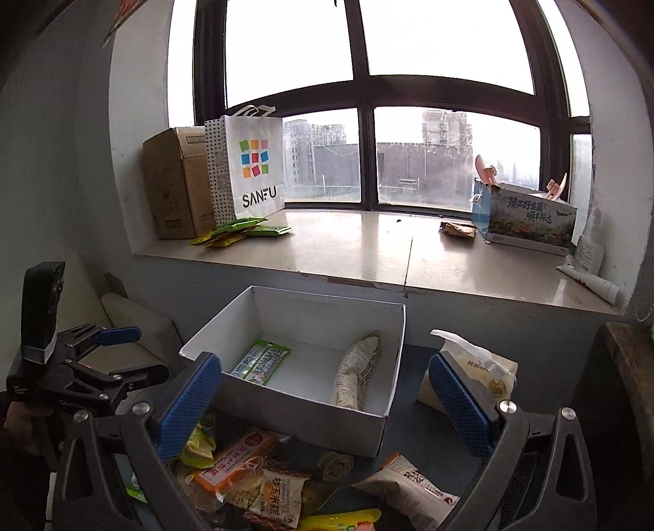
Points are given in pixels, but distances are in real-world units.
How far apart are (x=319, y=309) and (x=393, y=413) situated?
8.55 inches

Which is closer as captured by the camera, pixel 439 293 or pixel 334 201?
pixel 439 293

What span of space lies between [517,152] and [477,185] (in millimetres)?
270

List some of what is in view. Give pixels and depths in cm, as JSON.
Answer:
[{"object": "SANFU bag", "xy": [249, 167], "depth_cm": 80.4}, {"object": "green packet", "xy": [261, 361], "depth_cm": 43.5}, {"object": "printed carton", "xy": [527, 218], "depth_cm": 50.1}, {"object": "rice-cracker pack", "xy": [281, 490], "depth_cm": 20.2}, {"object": "cream bag", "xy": [470, 367], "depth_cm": 29.4}, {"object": "white open box", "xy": [311, 404], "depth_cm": 24.3}]

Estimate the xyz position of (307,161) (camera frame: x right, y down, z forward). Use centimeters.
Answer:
(-6.1, -50.1, 95.9)

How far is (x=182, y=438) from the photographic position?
0.066 meters

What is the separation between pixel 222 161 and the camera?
0.727 metres

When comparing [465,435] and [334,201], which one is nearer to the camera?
[465,435]

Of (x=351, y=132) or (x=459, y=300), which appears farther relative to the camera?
(x=351, y=132)

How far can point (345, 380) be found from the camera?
13.28 inches

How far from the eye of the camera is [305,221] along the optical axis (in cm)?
81.6

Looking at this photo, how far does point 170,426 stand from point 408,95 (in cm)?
99.9

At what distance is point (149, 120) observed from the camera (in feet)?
2.125

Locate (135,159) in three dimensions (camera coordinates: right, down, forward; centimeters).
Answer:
(-69.0, -45.8, 65.4)

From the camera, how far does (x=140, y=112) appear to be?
59.5 centimetres

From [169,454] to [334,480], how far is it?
273 mm

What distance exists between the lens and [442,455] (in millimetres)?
257

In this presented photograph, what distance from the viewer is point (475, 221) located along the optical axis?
707 millimetres
